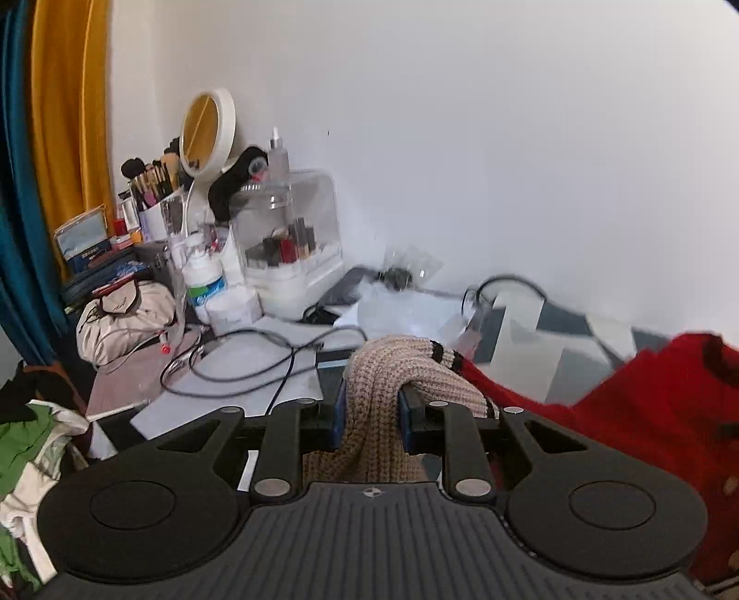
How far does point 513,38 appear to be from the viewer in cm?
38.7

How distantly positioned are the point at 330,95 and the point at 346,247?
326mm

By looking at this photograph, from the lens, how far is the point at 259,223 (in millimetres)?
589

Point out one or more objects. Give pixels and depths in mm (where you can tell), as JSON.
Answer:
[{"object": "grey-and-white patterned cloth", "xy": [531, 337], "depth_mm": 528}, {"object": "bottle", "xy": [201, 279], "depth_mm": 609}, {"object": "round mirror", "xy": [205, 129]}, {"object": "beige bag", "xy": [124, 318], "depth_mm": 555}]

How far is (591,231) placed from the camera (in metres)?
0.487

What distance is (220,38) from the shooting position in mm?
602

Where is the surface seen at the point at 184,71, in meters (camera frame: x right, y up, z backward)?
(-0.529, 0.656, -0.695)

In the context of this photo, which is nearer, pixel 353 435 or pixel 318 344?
pixel 353 435

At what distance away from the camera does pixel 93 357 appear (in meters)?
0.480

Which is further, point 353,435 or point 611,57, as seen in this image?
point 611,57

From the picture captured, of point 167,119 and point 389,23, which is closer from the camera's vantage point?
point 389,23

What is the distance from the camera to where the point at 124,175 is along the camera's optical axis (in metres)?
0.615

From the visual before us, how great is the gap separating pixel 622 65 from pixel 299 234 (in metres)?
0.641

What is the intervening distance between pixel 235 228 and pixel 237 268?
8.1 centimetres

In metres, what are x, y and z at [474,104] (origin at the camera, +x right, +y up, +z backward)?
(0.167, 0.330, -0.481)

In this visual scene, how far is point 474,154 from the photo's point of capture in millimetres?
526

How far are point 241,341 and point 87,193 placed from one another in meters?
0.658

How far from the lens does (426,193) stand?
602mm
